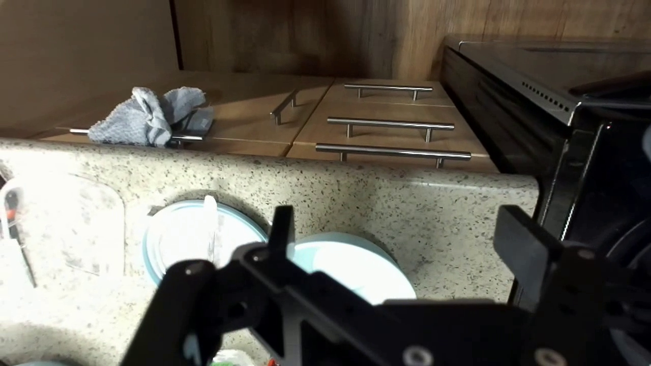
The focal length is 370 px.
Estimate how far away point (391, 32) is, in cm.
113.2
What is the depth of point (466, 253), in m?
0.44
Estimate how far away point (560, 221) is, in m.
0.38
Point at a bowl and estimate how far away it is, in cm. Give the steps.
Pixel: (356, 267)
Edge pixels: (302, 238), (415, 294)
Span in the image = √((415 − 302)² + (294 − 238)²) = 126 px
True span ≈ 12.8 cm
Depth = focal length × true span / span in the image = 370 × 12.8 / 126 = 37.6 cm
